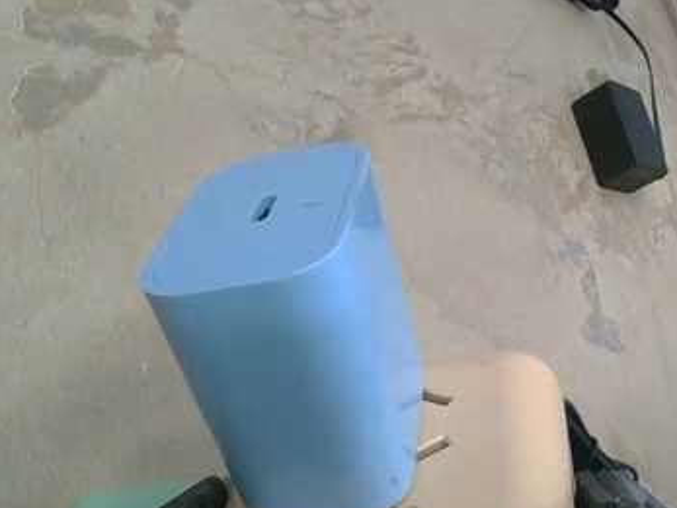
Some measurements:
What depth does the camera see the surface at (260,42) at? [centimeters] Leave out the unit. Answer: 29.8
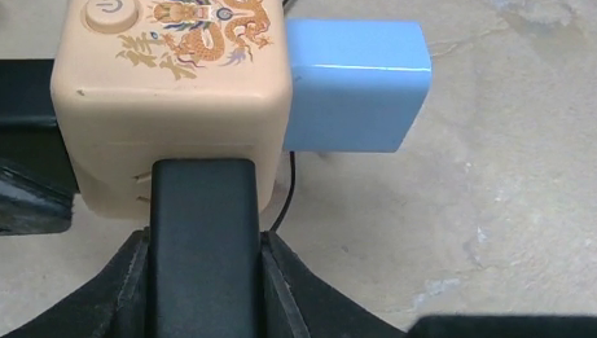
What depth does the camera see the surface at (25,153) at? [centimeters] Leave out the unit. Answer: 14.4
